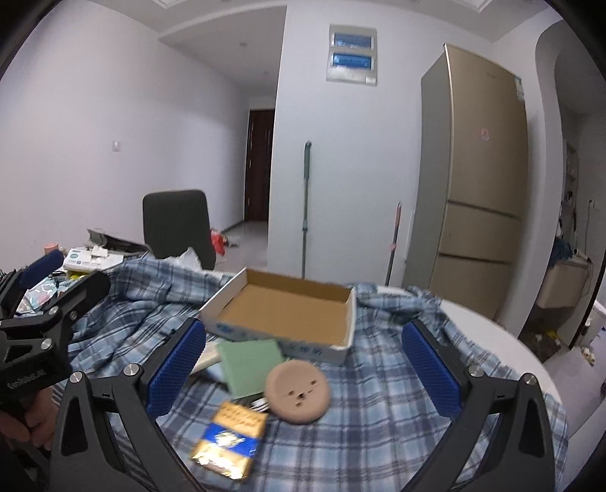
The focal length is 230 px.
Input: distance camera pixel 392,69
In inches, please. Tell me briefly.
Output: From the lens, pixel 392,69 is about 42.6 inches away.
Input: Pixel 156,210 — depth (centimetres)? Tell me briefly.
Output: Along the camera's viewing axis, pixel 156,210 is 96.9 centimetres out.
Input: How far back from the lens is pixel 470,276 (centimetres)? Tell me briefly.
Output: Relative to the camera, pixel 470,276 sits at a depth of 94.4 centimetres.
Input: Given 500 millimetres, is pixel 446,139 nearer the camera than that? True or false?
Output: false
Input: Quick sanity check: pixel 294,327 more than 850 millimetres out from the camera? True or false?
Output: false
